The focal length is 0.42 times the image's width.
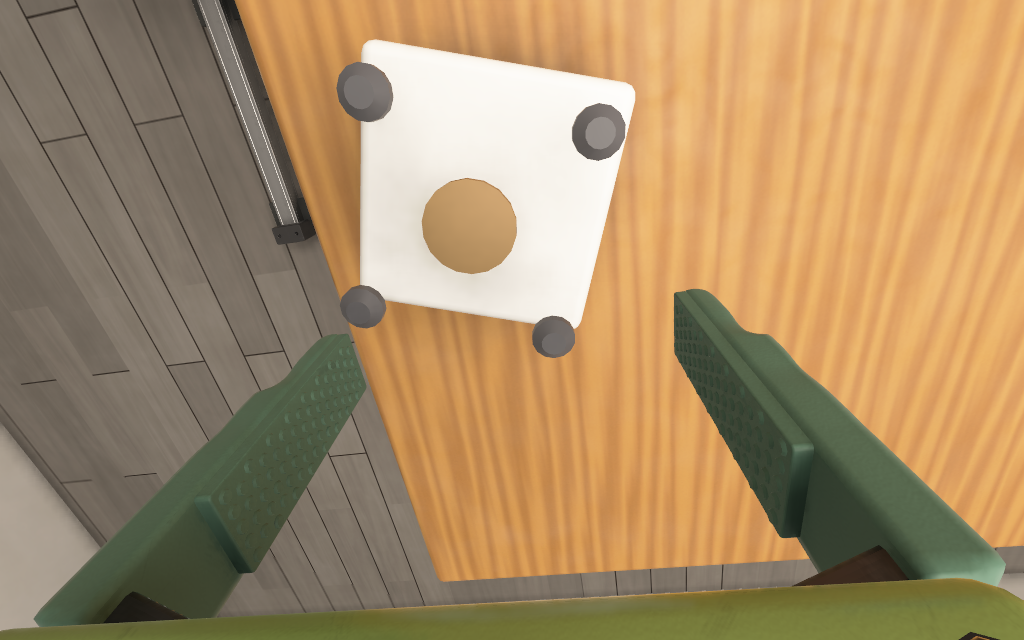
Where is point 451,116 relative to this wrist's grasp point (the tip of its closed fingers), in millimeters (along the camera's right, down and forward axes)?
(-26, -97, 49)

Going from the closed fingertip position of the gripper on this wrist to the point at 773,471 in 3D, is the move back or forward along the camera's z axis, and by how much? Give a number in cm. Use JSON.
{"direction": "back", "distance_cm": 6.5}

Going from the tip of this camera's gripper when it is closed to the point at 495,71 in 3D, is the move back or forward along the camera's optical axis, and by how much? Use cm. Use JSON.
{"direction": "forward", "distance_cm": 4.1}

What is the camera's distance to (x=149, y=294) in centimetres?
117.3

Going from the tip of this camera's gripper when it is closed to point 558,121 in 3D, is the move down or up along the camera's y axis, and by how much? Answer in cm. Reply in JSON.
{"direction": "up", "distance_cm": 9.4}

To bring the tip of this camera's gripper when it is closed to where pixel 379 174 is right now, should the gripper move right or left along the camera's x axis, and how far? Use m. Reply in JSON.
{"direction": "left", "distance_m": 0.061}

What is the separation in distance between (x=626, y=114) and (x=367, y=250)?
0.137 m

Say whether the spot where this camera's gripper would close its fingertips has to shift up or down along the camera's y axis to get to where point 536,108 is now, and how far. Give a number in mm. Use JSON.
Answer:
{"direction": "up", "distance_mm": 99}

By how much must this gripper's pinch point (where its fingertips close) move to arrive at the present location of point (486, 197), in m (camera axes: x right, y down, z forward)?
(-0.009, -0.052, 0.015)

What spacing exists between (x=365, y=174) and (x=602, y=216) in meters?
0.113

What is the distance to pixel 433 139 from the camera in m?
0.200

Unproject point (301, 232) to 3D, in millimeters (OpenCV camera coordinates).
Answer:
(-481, -200, 1017)

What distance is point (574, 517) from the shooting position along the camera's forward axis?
16.57 inches

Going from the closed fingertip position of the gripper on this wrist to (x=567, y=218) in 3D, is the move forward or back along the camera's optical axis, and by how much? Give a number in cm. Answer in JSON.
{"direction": "forward", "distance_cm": 6.6}

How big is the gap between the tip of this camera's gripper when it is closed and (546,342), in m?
0.038

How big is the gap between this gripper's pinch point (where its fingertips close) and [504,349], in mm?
201

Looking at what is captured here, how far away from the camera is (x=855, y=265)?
306mm

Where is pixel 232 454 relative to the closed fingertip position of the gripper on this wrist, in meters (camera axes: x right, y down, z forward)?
(-0.059, 0.021, -0.050)

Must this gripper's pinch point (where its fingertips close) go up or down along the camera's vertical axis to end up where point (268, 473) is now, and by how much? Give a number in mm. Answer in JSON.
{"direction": "down", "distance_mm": 27}

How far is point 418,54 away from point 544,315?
13.1 centimetres
